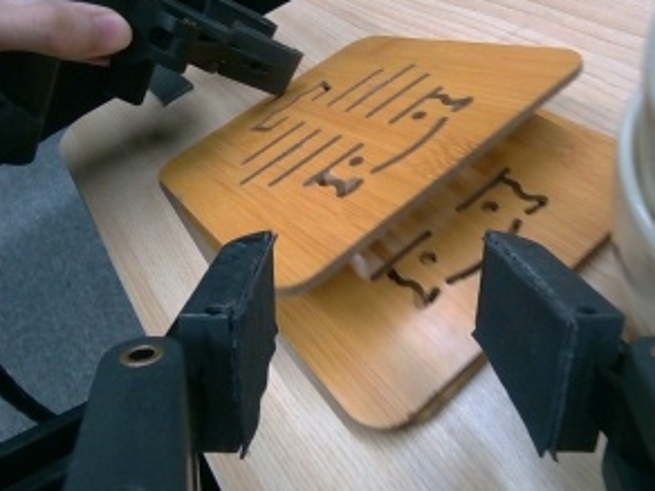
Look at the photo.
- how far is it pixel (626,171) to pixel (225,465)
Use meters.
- I get 0.137 m.
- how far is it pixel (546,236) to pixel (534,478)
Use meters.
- I get 0.076 m.
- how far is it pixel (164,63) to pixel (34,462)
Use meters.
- I get 0.171 m.
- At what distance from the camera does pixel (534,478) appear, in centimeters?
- Its depth is about 13.0 cm.
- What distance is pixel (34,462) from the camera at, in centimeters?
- It's roughly 6.5 cm from the lens.
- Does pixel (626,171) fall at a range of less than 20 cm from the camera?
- yes
